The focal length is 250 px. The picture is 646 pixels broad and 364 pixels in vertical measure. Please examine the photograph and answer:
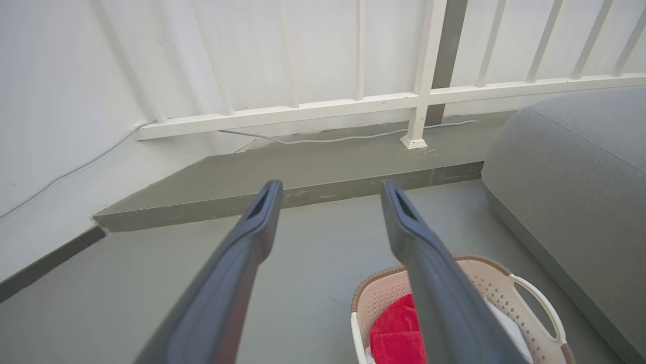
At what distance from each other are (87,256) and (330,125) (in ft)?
2.939

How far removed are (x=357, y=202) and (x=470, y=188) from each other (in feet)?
1.213

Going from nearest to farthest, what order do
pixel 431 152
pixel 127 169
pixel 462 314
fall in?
pixel 462 314 → pixel 127 169 → pixel 431 152

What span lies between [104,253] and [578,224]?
3.587ft

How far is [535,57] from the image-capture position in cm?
76.5

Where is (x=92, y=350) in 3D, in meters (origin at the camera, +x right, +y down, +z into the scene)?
(-0.474, 0.365, 0.469)

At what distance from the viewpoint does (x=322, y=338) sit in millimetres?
478

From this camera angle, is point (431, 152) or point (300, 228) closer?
point (300, 228)

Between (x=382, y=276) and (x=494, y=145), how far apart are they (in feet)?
1.430

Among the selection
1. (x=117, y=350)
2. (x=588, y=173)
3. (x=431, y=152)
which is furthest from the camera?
(x=431, y=152)

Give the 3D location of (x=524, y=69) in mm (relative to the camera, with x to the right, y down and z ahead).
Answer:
(839, -436, 993)

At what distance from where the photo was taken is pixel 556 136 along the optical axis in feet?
1.478

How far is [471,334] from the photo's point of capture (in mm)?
51

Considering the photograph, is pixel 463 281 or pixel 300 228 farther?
pixel 300 228

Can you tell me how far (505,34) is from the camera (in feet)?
2.978

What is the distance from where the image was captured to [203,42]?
609 millimetres

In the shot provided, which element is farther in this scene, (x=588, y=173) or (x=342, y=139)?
(x=342, y=139)

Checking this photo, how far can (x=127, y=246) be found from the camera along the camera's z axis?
676 millimetres

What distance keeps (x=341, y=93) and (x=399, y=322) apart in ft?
2.628

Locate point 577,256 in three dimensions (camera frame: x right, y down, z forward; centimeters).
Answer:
(45.1, 14.7, 41.3)

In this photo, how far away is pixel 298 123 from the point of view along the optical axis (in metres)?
0.999

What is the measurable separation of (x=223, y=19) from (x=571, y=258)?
3.458 ft

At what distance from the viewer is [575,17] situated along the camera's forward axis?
0.876m
